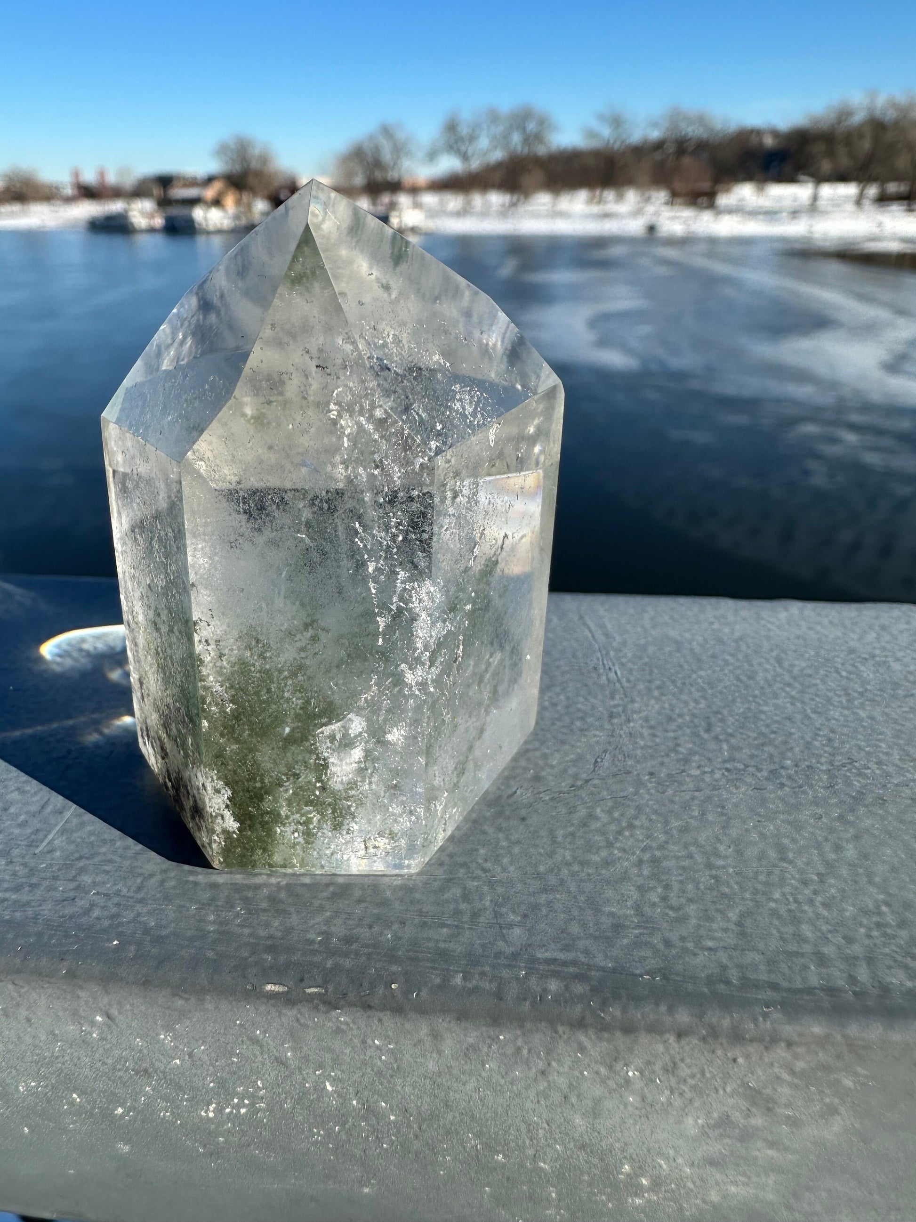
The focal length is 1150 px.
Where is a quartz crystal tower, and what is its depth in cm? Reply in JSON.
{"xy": [333, 544], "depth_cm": 12.7}
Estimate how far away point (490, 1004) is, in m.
0.123
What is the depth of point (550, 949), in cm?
12.9
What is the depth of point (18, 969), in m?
0.126
